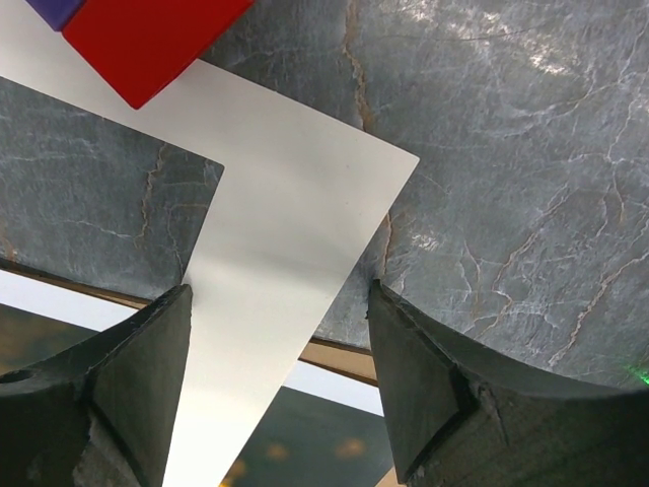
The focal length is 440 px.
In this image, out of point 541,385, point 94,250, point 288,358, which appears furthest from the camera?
point 288,358

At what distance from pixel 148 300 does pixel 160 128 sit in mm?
64

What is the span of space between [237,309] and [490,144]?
0.096 metres

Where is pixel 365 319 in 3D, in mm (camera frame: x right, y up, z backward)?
(14, -27, -159)

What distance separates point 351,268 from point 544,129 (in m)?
0.068

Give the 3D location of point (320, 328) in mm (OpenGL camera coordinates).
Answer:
(-2, -31, -160)

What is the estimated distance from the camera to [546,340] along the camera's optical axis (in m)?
0.168

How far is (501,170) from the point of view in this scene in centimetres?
13.2

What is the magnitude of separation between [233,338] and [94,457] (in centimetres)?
9.2

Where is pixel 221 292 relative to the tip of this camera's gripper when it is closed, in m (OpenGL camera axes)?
(-0.020, 0.000, -0.001)

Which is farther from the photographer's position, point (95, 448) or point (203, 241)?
point (203, 241)

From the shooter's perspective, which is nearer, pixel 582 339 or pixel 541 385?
pixel 541 385

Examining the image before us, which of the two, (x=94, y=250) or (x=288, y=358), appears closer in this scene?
(x=94, y=250)

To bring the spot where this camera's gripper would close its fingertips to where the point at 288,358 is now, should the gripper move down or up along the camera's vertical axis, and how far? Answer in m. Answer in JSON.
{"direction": "down", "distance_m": 0.027}

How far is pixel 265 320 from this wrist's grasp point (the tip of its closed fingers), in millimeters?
14

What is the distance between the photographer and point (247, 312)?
0.154m

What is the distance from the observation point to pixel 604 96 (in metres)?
0.122

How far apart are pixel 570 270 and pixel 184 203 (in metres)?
0.127

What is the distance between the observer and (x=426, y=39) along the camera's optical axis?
4.40 inches

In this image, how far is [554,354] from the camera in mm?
173

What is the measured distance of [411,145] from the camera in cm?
12.6

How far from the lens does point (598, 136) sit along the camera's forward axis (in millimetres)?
128

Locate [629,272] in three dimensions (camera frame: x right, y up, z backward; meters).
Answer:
(0.100, -0.010, -0.153)

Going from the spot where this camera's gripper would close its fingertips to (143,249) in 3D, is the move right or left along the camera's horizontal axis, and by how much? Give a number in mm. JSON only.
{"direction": "left", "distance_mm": 44}

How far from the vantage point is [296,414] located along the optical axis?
184 millimetres

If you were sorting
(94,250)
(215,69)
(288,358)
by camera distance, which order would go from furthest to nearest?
(288,358), (94,250), (215,69)

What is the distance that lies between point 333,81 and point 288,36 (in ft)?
0.053
